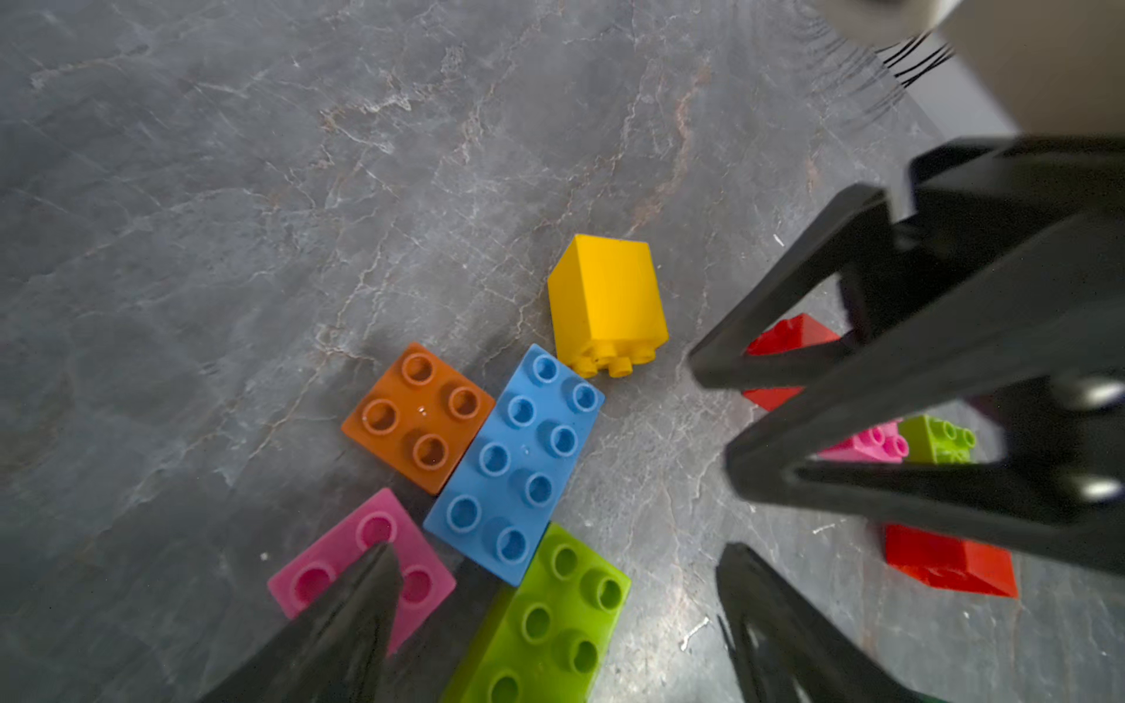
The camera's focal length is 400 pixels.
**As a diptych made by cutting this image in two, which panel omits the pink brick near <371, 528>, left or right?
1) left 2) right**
2)

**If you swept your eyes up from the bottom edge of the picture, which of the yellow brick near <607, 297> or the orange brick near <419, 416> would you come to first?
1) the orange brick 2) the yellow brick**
1)

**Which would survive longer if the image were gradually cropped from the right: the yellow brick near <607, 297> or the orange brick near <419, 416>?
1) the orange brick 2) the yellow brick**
1)

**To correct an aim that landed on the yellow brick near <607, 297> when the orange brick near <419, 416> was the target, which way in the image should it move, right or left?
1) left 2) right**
1)

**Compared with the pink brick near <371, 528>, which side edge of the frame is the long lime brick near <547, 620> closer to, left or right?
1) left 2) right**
2)

